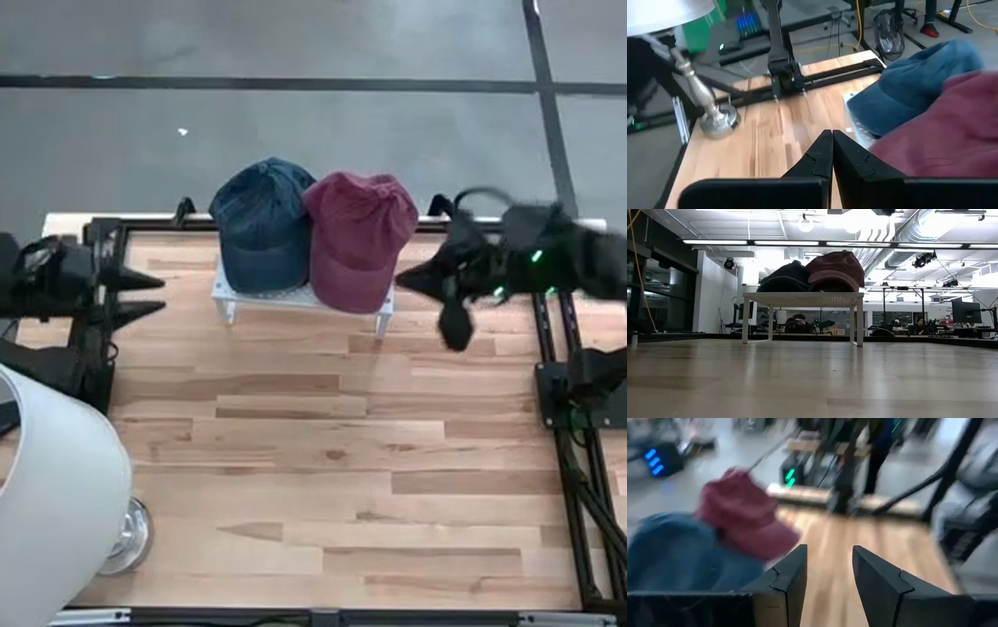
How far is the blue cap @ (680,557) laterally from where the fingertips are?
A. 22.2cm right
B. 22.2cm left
B.
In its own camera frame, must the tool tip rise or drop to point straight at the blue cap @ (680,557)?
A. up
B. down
B.
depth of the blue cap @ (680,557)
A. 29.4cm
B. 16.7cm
A.
